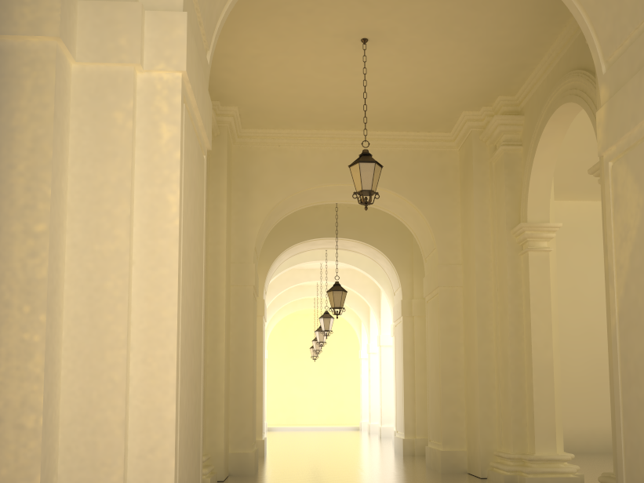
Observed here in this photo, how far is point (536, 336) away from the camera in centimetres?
1103

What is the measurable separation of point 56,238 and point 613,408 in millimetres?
5553

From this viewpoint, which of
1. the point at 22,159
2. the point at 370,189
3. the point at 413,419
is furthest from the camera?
the point at 413,419

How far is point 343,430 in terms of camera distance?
32.5m

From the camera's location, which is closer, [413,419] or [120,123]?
[120,123]

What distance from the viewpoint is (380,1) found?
955cm

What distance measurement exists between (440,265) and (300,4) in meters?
5.80

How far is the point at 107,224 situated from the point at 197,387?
5.15 ft

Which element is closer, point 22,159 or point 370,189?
point 22,159

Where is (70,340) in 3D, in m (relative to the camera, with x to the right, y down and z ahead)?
(-1.60, 0.63, 4.35)

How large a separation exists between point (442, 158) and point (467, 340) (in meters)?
3.68

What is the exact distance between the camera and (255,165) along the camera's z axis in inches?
540

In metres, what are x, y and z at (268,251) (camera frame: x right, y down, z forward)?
(-1.38, 0.27, 17.93)

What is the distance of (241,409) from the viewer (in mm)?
12607

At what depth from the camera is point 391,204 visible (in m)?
14.4

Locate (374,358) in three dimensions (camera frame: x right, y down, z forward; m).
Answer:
(2.34, 5.20, 30.15)

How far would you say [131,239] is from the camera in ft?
15.0

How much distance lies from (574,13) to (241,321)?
27.0ft

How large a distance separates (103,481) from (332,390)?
1396 inches

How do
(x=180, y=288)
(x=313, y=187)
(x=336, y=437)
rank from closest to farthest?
(x=180, y=288) → (x=313, y=187) → (x=336, y=437)

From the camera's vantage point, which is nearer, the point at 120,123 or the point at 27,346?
the point at 27,346

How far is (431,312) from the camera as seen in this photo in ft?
45.8

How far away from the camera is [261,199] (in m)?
13.6
